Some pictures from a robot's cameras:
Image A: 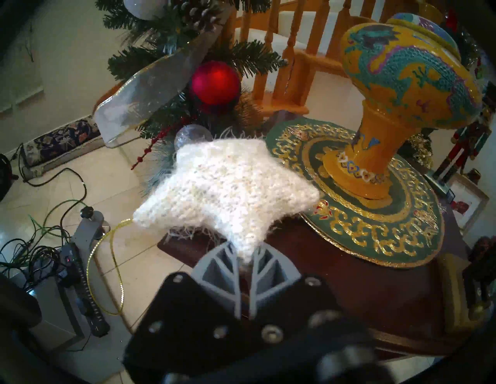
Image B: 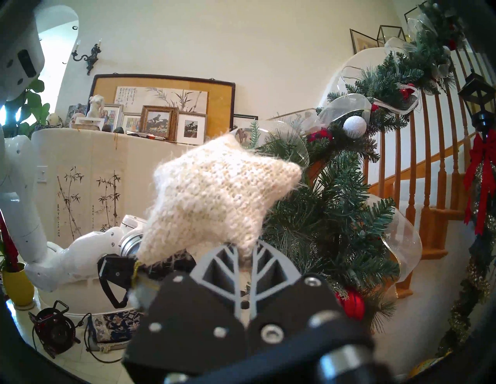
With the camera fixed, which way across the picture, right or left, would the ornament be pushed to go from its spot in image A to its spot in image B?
right
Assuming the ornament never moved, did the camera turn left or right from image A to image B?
left
